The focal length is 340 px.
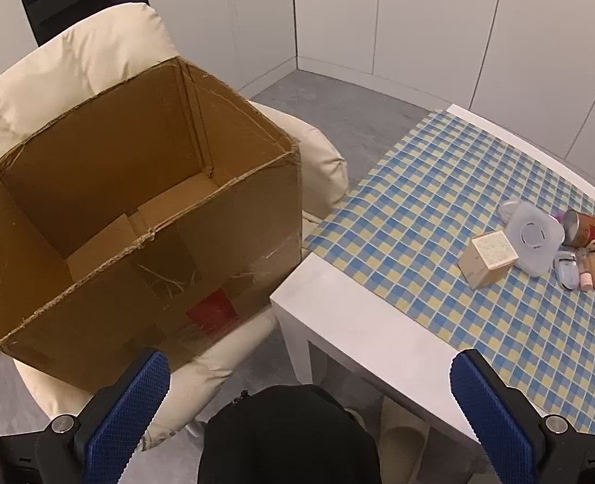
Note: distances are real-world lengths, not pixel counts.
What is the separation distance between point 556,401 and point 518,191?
0.32 m

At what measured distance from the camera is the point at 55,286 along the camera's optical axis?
1.143 feet

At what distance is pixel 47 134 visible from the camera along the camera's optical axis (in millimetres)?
315

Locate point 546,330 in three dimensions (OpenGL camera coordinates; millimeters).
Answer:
(301, -105, -315)

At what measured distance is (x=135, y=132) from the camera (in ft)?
1.33

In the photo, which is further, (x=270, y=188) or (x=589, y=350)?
(x=589, y=350)

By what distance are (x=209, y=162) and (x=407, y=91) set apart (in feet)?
3.79

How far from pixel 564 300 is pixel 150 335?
48.9 cm

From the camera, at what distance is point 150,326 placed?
0.884 feet

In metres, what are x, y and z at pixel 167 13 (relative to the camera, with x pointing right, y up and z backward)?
(-0.430, 0.746, -0.851)

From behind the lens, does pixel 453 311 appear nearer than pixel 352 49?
Yes

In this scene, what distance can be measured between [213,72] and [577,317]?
1341mm

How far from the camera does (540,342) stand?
1.010 ft

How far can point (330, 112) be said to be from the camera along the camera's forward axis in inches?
52.39

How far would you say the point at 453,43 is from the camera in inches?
40.28

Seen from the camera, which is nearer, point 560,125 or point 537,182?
point 537,182

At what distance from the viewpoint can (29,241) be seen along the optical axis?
0.33m

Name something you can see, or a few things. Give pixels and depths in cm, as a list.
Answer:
- cream armchair [54, 84]: 41.1 cm
- beige slipper [400, 445]: 58.3 cm
